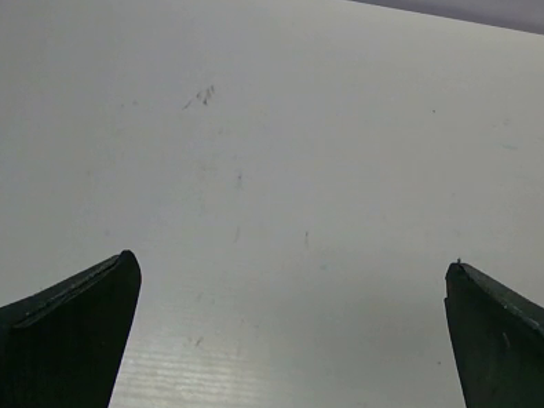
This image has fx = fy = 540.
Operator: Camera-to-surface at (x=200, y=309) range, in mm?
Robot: About 468 millimeters
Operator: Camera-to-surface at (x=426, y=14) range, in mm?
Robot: About 646 millimeters
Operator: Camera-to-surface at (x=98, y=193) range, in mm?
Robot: About 512 millimeters
